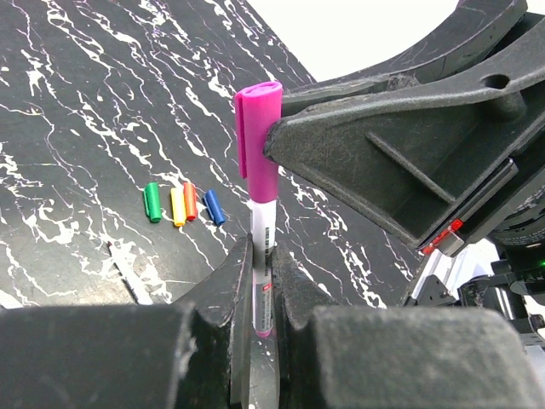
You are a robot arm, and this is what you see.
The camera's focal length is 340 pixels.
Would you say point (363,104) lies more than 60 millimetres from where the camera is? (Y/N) Y
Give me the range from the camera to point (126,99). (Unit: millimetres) 403 millimetres
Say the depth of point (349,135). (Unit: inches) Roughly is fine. 4 inches
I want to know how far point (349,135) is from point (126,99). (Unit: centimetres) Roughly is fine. 37 centimetres
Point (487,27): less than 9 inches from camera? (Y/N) Y
